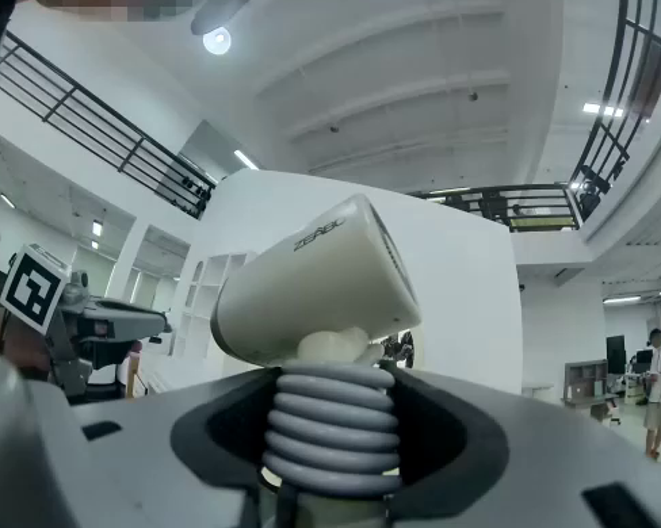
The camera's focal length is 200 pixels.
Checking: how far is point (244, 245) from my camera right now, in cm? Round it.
Maybe 221 centimetres.
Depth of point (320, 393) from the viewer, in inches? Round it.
Looks like 3 inches.
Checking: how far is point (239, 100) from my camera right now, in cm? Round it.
Point (239, 100) sits about 373 centimetres away.
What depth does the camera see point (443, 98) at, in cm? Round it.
The camera is 329 centimetres from point (443, 98).
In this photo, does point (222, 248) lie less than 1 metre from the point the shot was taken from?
no
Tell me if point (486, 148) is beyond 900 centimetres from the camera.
no
